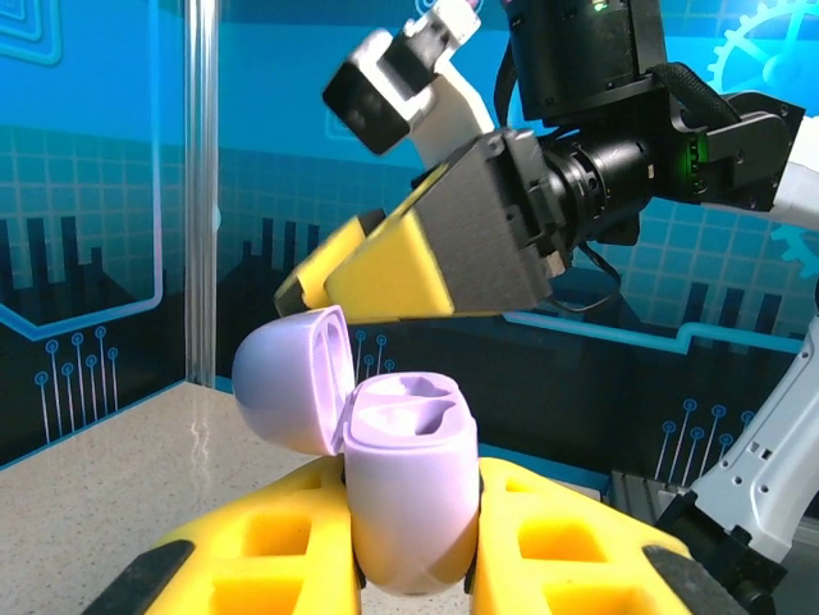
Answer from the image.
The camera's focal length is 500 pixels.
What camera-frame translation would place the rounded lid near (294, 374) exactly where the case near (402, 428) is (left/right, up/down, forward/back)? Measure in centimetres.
Right: 1.6 cm, down: 0.8 cm and back: 0.2 cm.
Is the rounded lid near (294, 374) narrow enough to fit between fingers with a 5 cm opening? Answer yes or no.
Yes.
